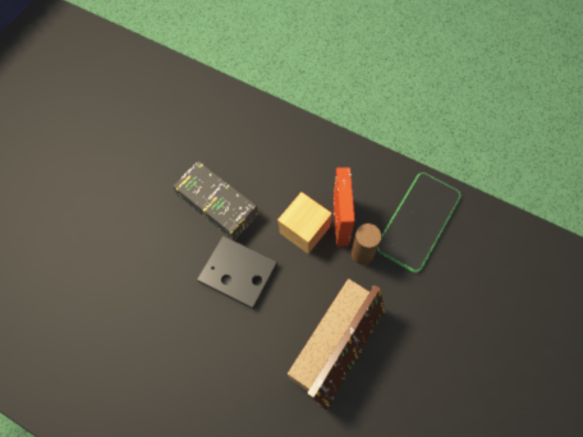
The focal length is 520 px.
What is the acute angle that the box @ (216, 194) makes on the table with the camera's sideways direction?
40°
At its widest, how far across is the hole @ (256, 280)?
1.5 centimeters
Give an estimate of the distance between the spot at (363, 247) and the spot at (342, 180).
9.0 centimeters
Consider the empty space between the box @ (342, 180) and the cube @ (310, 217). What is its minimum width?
0.8 centimeters
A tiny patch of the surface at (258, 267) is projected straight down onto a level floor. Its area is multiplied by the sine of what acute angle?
90°
